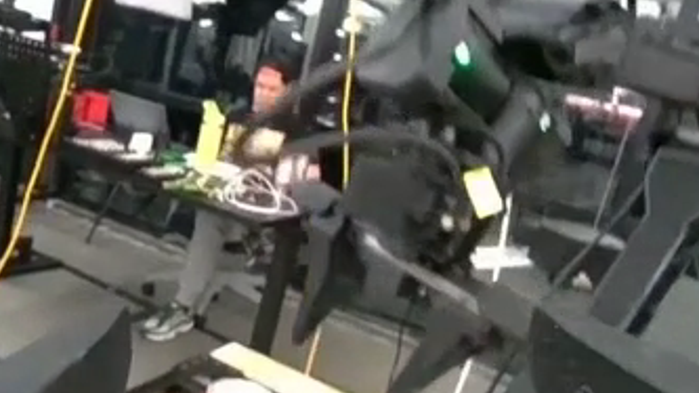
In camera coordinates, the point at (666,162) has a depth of 0.59 m.
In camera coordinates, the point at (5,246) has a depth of 2.65 m.
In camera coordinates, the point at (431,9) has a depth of 0.40 m.
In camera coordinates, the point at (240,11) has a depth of 3.67 m.
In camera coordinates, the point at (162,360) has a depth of 2.67 m.
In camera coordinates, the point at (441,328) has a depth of 0.41 m.
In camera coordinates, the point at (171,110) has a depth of 2.73 m.
